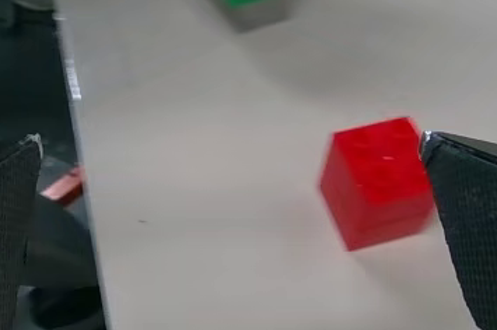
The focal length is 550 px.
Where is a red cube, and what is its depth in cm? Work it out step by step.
Location: (374, 182)
Opposite edges: (362, 128), (389, 239)
Apparent span = √((389 − 362)² + (239 − 128)²) = 114 px
Real span ≈ 4.1 cm
Depth = focal length × real span / apparent span = 550 × 4.1 / 114 = 19.8 cm
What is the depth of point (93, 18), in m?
0.290
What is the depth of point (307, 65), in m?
0.261
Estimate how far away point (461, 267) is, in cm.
8.8
